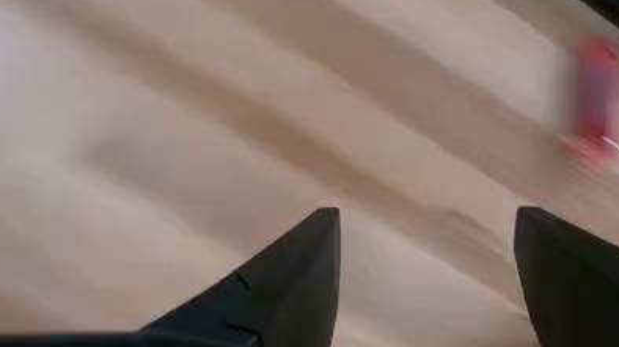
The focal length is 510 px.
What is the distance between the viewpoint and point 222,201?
0.231m

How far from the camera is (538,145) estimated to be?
23.3 centimetres

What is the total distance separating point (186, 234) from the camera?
23.1cm

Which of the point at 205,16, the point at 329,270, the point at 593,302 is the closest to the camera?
the point at 593,302

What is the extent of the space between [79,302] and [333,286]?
170mm

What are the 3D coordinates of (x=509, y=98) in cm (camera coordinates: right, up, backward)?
(9.5, 3.6, -23.1)

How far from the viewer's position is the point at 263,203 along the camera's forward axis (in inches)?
9.10

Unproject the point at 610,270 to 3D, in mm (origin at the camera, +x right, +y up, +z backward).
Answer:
(44, -14, -69)

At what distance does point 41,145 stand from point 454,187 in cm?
17.8

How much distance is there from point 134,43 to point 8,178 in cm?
7.4

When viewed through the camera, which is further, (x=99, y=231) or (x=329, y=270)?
(x=99, y=231)

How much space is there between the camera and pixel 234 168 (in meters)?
0.230

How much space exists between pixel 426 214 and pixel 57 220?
157mm

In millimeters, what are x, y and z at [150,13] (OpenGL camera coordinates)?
(-67, 68, -224)

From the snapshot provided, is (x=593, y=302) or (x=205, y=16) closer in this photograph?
(x=593, y=302)

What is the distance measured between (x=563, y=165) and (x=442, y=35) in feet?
0.285

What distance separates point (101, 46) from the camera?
8.85 inches

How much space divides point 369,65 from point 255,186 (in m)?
0.074

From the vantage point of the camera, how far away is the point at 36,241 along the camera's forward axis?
230 millimetres

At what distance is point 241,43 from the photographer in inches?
8.89

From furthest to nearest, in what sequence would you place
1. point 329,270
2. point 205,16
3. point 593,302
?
point 205,16 → point 329,270 → point 593,302

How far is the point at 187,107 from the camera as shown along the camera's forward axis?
22.7cm
